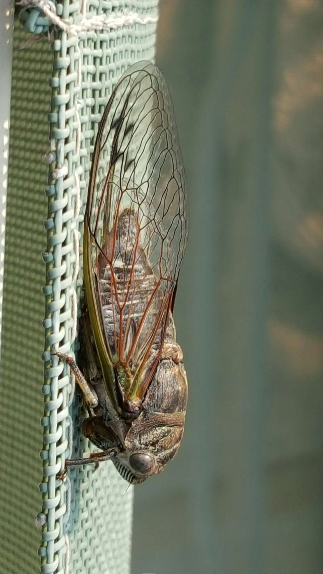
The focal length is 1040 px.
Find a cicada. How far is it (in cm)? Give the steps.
Position in the image: (134, 280)
Opposite edges: (131, 481), (136, 65)
Size in the image = √((136 − 131)² + (481 − 65)²) = 416 px
True size ≈ 5.0 cm
Distance = focal length × true size / size in the image = 1040 × 5.0 / 416 = 12.5 cm
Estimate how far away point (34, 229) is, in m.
0.120
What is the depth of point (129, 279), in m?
0.127
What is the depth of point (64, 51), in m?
0.109
